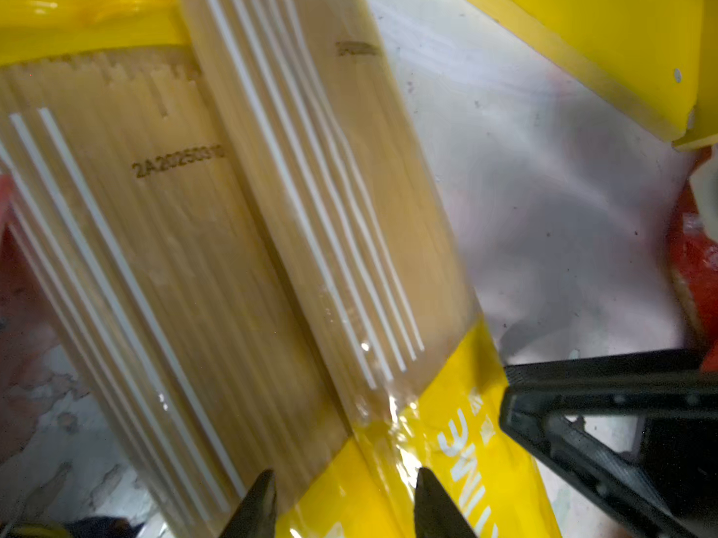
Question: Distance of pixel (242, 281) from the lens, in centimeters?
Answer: 10.1 centimeters

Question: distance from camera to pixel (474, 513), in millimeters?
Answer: 120 millimeters

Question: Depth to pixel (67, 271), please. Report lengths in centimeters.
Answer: 7.9 centimeters

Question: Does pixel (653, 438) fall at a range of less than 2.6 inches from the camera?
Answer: no

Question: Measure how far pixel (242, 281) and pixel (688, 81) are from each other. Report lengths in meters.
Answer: 0.341 meters

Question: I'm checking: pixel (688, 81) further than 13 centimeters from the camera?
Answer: yes

